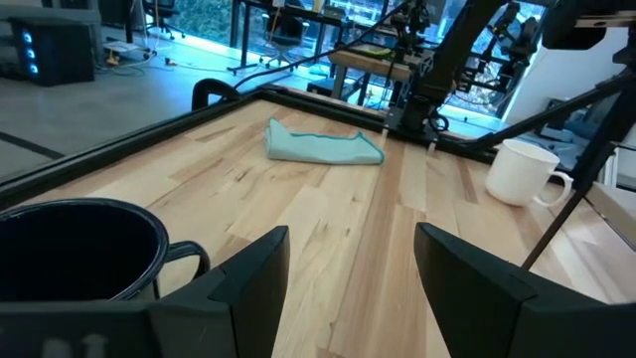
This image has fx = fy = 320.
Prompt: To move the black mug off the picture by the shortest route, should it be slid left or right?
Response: left

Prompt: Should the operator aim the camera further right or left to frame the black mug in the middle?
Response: left

